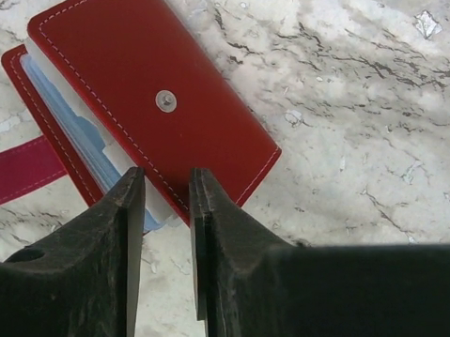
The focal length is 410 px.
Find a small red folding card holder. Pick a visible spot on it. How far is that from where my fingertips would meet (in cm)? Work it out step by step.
Where the fingertips would meet: at (168, 176), depth ≈ 14.9 cm
Small red folding card holder: at (121, 59), depth ≈ 14.7 cm
Forward = object depth − fingertip depth = 14.7 − 14.9 = -0.2 cm
Right of the fingertips ≈ -1.7 cm
Down from the fingertips ≈ -4.2 cm
Distance = √(forward² + right² + down²) = √((-0.2)² + (-1.7)² + (-4.2)²) = 4.5 cm
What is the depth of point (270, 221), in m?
0.206
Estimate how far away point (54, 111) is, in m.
0.169
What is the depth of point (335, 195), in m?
0.196
